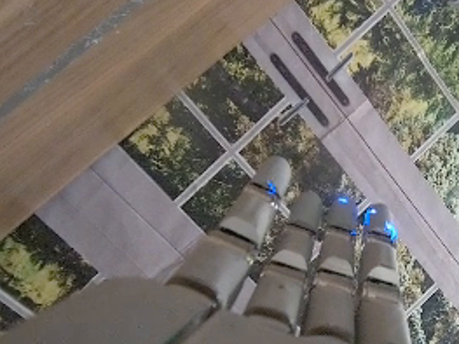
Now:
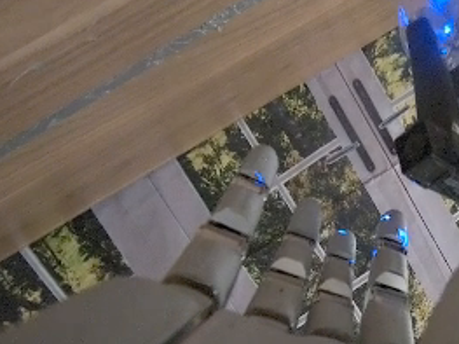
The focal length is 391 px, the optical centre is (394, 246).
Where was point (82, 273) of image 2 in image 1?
[41, 282]
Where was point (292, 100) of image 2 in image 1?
[232, 63]
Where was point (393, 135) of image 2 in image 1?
[342, 85]
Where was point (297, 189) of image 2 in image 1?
[254, 156]
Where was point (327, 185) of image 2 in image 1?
[284, 147]
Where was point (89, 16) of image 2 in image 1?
out of view
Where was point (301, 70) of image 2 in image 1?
[236, 30]
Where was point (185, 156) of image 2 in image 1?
[128, 140]
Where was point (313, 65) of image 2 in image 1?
[248, 23]
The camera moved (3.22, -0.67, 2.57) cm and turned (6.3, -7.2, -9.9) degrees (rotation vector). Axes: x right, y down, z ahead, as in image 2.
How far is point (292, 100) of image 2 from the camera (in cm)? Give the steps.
Same point in image 1: (232, 63)
Lens distortion: small, but non-square pixels can throw off triangulation
Depth by eye ≈ 60.4 cm
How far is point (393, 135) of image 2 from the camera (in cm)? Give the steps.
Same point in image 1: (342, 85)
Lens distortion: small, but non-square pixels can throw off triangulation
Depth by eye ≈ 62.0 cm
